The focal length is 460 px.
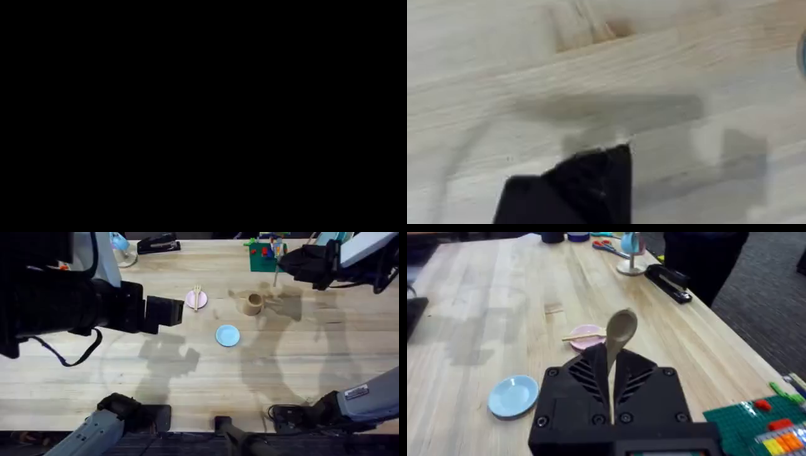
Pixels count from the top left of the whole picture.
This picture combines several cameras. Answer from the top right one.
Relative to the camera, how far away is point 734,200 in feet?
1.395

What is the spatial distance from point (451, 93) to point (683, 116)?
0.699 ft

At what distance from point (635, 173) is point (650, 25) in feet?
0.458

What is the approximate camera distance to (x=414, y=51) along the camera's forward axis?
0.421m

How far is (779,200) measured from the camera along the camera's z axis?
42.7 cm

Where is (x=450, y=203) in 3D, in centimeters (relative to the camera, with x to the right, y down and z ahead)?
(-14.0, 8.2, 41.5)

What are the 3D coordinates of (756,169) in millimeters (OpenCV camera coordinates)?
(144, 55, 427)

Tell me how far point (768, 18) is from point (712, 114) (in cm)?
10.9

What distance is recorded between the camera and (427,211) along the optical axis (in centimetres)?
41.4

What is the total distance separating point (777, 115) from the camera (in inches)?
16.96

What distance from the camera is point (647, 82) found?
427 mm

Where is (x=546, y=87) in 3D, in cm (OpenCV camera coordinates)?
(-5.5, -2.3, 42.4)

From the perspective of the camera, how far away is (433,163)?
1.367 ft

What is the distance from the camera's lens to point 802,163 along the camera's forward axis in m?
0.429

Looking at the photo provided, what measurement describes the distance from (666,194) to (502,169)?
15.3 centimetres

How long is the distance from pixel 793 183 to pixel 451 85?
1.094 feet

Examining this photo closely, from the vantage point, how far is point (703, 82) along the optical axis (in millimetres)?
430
